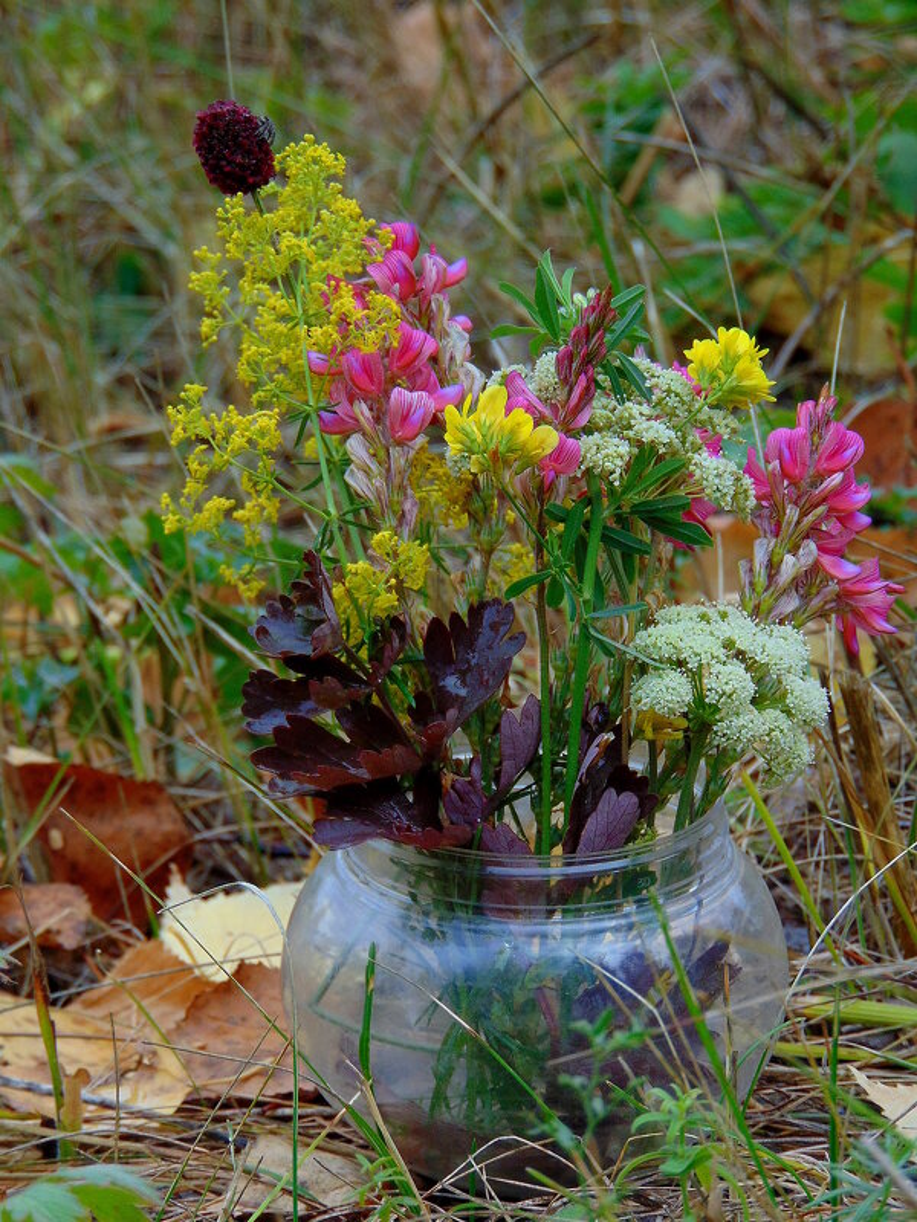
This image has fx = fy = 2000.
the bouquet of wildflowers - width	14.3 centimetres.
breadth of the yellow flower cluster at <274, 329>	4.6 centimetres.
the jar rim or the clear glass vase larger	The clear glass vase.
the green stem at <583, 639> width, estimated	0.3 centimetres.
